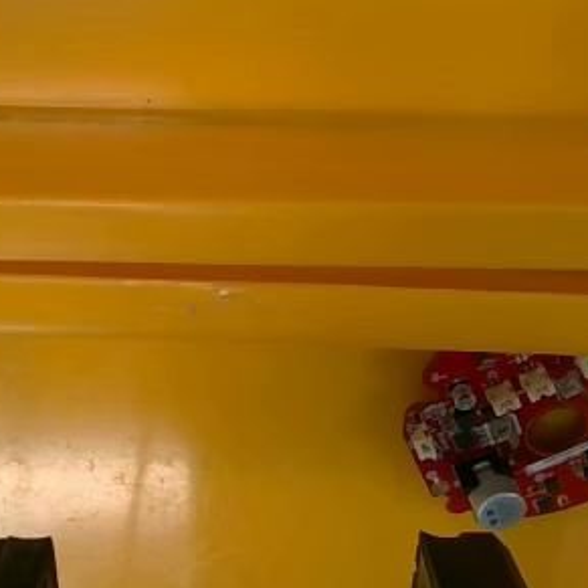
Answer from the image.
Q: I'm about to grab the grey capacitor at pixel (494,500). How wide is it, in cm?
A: 1.5 centimeters
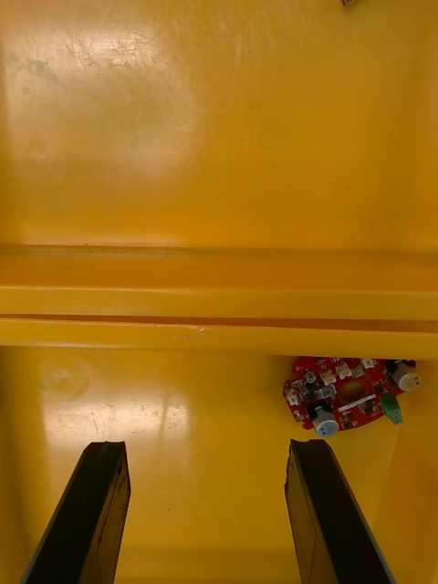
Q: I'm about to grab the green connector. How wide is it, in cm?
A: 1.1 centimeters
